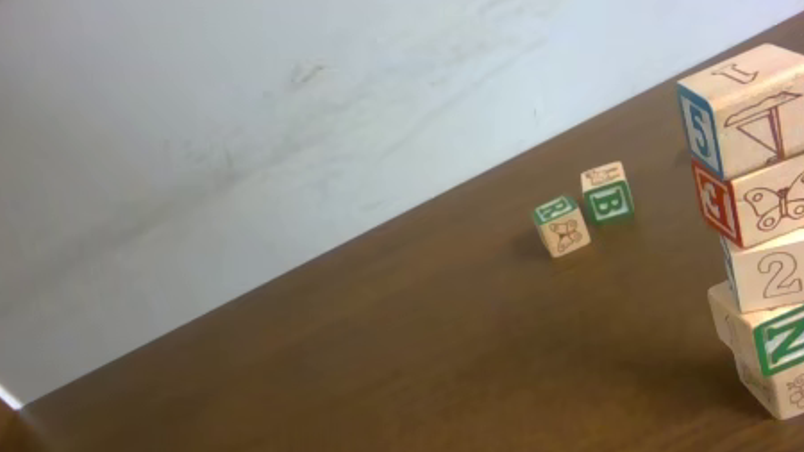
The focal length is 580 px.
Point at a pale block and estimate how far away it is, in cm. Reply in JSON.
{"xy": [747, 100], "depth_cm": 18.2}
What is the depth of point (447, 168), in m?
0.602
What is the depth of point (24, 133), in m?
0.560
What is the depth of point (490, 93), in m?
0.568
